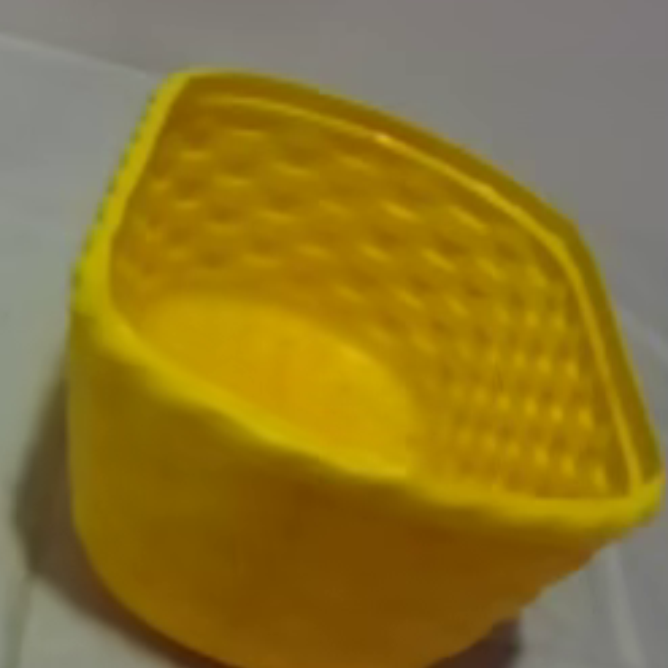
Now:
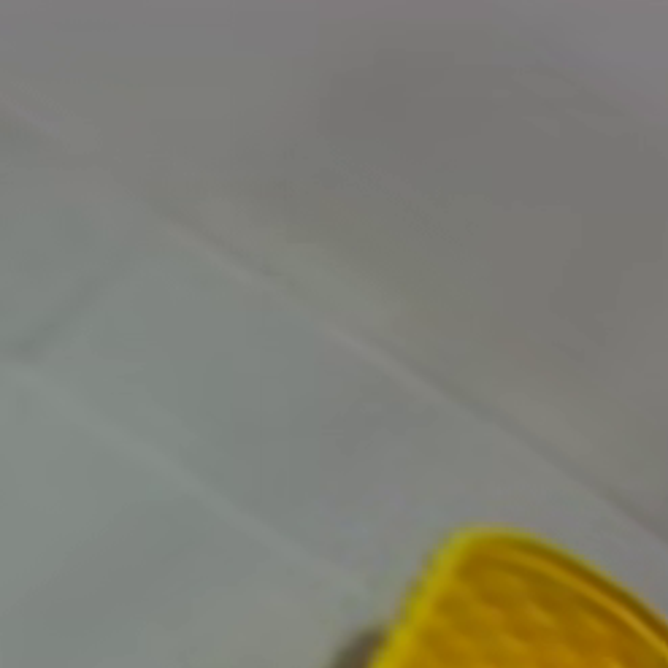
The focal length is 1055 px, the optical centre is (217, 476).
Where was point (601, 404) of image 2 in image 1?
[298, 33]
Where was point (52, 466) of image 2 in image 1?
out of view
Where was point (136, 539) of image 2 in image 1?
out of view
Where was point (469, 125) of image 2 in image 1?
out of view
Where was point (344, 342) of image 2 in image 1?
[16, 48]
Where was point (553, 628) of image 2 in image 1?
[310, 182]
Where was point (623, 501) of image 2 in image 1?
hidden
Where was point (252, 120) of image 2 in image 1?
out of view
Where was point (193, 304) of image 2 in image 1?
out of view
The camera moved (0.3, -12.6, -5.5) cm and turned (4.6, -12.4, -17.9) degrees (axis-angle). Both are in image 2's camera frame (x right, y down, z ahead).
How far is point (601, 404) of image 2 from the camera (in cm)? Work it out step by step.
Same point in image 1: (298, 33)
Lens distortion: too large to triangulate
Depth by eye ≈ 63.0 cm
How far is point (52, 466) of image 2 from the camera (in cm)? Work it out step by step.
Same point in image 1: out of view, so can't triangulate
Depth by eye ≈ 50.7 cm
